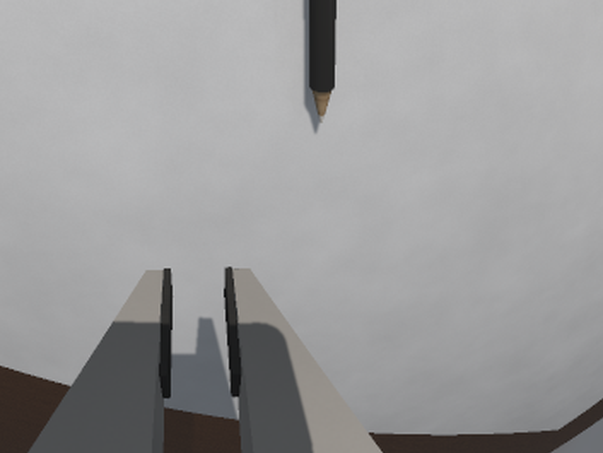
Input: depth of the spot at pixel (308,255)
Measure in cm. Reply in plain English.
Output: From where the picture was taken, the spot at pixel (308,255) is about 21.2 cm away.
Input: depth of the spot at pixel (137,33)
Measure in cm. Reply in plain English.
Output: From where the picture was taken, the spot at pixel (137,33) is about 13.2 cm away.
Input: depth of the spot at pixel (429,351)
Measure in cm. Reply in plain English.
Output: From where the picture was taken, the spot at pixel (429,351) is about 29.5 cm away.
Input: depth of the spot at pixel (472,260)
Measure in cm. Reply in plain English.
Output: From where the picture was taken, the spot at pixel (472,260) is about 23.9 cm away.
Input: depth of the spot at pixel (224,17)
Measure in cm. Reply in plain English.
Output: From where the picture was taken, the spot at pixel (224,17) is about 13.5 cm away.
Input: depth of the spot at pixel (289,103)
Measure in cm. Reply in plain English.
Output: From where the picture was taken, the spot at pixel (289,103) is about 15.9 cm away.
